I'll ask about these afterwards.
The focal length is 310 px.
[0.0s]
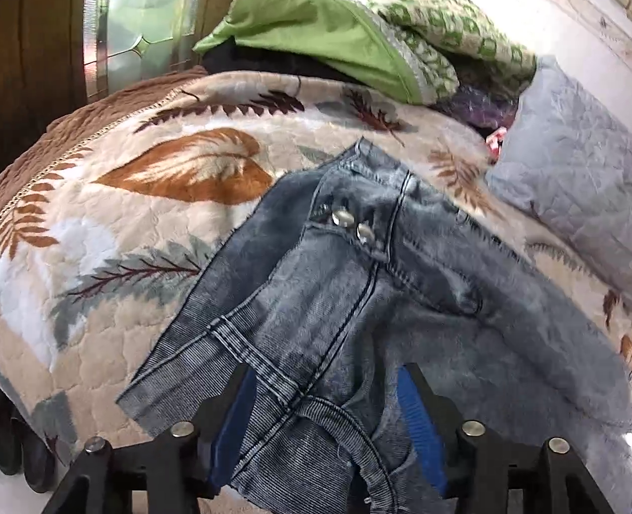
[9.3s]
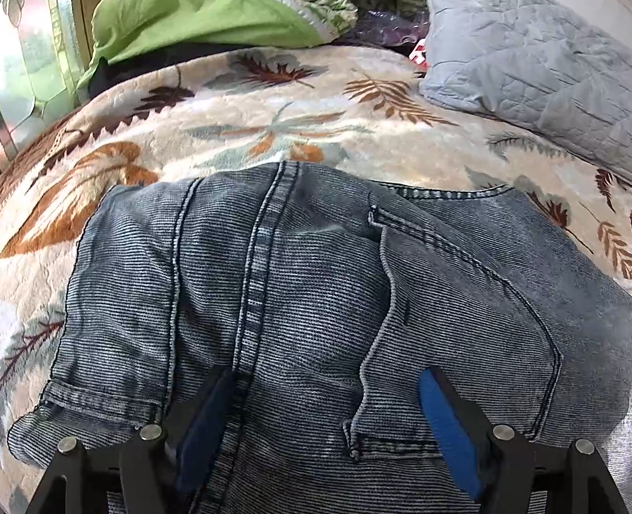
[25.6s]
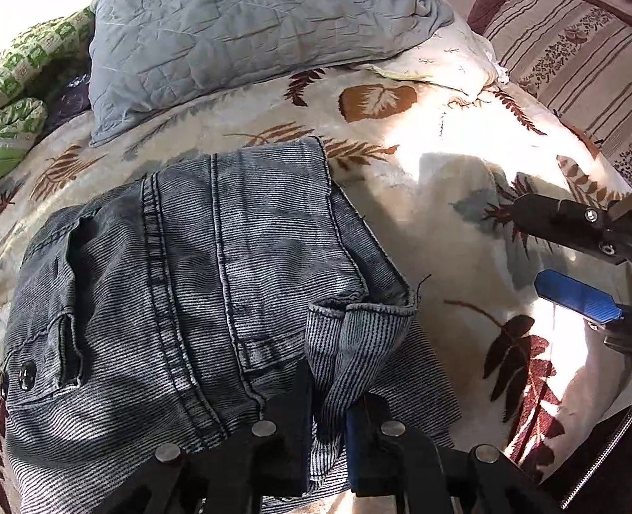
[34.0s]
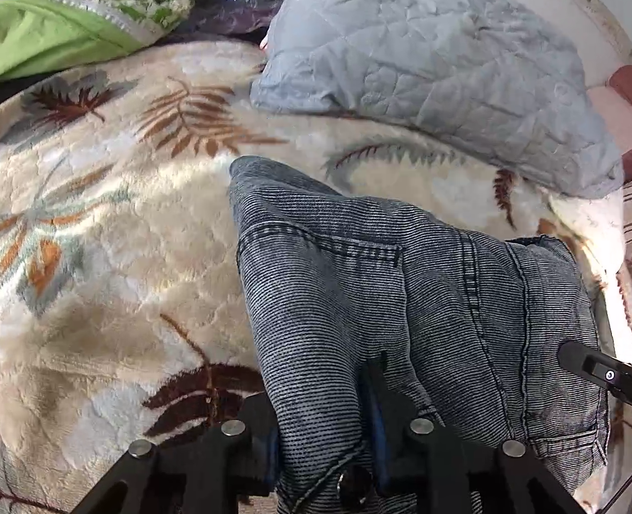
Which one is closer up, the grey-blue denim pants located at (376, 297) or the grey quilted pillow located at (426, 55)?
the grey-blue denim pants

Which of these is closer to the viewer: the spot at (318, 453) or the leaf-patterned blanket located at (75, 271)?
The closer one is the spot at (318, 453).

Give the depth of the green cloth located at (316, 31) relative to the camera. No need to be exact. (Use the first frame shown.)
Approximately 397 mm.

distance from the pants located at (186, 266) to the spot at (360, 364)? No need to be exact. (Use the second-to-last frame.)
approx 92 mm

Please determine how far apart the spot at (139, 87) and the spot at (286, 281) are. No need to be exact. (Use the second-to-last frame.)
Best guess: 429 mm.

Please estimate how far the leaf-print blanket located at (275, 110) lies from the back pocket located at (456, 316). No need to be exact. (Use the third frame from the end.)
Best guess: 279 mm.

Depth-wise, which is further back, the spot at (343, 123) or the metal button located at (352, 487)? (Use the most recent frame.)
The spot at (343, 123), it's more distant.

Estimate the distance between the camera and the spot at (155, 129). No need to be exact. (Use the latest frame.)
Depth: 234 mm.

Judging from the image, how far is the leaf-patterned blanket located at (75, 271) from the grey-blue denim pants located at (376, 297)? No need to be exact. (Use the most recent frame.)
They're about 170 mm apart.

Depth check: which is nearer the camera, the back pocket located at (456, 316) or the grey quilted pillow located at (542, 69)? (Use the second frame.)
That's the back pocket.

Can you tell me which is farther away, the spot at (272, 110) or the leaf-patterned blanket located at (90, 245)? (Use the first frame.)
The spot at (272, 110), it's more distant.

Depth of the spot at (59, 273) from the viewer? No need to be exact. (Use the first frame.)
The camera is 164 mm from the spot at (59, 273).

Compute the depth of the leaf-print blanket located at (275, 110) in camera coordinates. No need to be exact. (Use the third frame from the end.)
Around 306 mm.

